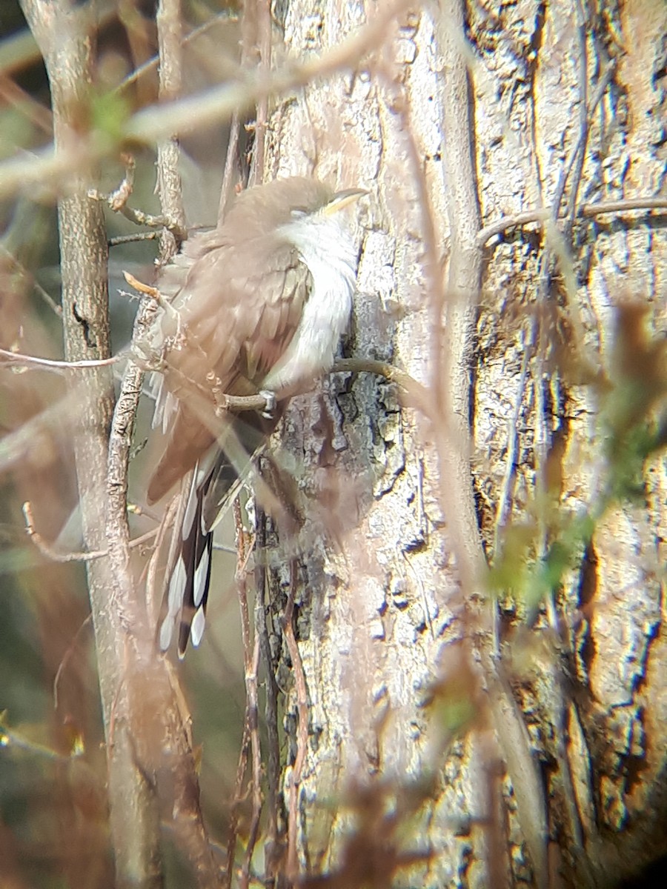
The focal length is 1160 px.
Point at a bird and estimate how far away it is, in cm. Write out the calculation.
Location: (241, 350)
Edges: (160, 645), (299, 176)
Size in the image = sqrt((299 - 160)**2 + (645 - 176)**2) = 489 px
True size ~ 24.0 cm
Distance from the camera = focal length * true size / size in the image = 1160 * 24.0 / 489 = 56.9 cm
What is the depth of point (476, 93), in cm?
52.6
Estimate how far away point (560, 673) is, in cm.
50.0
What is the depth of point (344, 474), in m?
0.549
